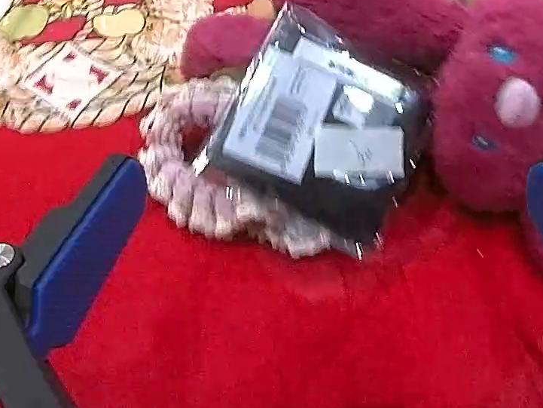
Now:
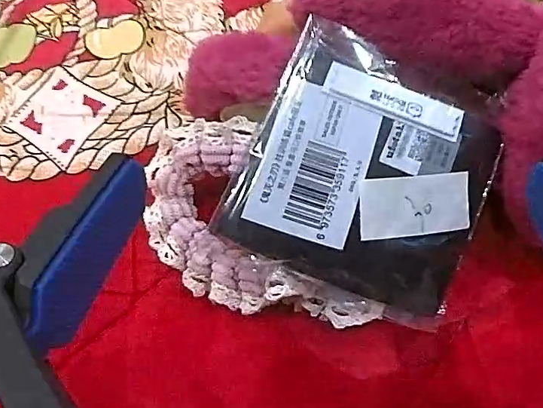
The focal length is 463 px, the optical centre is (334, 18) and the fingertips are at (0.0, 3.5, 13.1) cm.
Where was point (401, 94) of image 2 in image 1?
[352, 65]
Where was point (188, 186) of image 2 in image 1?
[178, 135]
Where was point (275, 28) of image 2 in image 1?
[257, 16]
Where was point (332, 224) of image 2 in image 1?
[293, 160]
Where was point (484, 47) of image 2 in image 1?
[419, 32]
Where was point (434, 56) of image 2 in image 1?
[378, 36]
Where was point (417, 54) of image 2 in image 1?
[365, 35]
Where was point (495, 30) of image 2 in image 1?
[428, 19]
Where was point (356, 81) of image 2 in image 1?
[318, 53]
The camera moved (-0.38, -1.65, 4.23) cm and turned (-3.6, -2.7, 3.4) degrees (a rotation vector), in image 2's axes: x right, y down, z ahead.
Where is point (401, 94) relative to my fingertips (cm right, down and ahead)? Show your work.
Match in image 1: (352, 65)
Lens distortion: small
Without the rotation = (352, 65) rotated by (3.6, 2.7, -3.4) degrees = (376, 34)
Parallax in y = 34 - 94 = -60 px
Pixels from centre = 34 - 18 = 16 px
Depth = (focal length · move down - pixels from centre · move ahead) / parallax = (463 · (-1.65) - 16 · 4.23) / (-60) = (-763.95 - 67.68) / (-60) = -831.63 / (-60) = 13.9 cm
Right of the camera = (x - centre x) · depth / focal length = (401 - 334) · 13.9 / 463 = 2.0 cm
Down from the camera = (y - centre y) · depth / focal length = (94 - 18) · 13.9 / 463 = 2.3 cm
From the fingertips = (right, down, depth) - fingertips = (2.0, 2.3, 13.9) - (0.0, 3.5, 13.1) = (2.0, -1.2, 0.8) cm
Between the fingers? maybe
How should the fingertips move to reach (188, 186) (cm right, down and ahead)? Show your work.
Match in image 1: (178, 135)
Lens distortion: noticeable, but triangulation still works here
Without the rotation = (178, 135) rotated by (3.6, 2.7, -3.4) degrees = (210, 111)
Parallax in y = 111 - 186 = -75 px
Pixels from centre = 111 - 18 = 93 px
Depth = (focal length · move down - pixels from centre · move ahead) / parallax = (463 · (-1.65) - 93 · 4.23) / (-75) = (-763.95 - 393.39) / (-75) = -1157.34 / (-75) = 15.4 cm
Right of the camera ≈ -5.3 cm
Down from the camera ≈ 6.1 cm
From the fingertips = (right, down, depth) - fingertips = (-5.3, 6.1, 15.4) - (0.0, 3.5, 13.1) = (-5.3, 2.6, 2.3) cm
Between the fingers? no
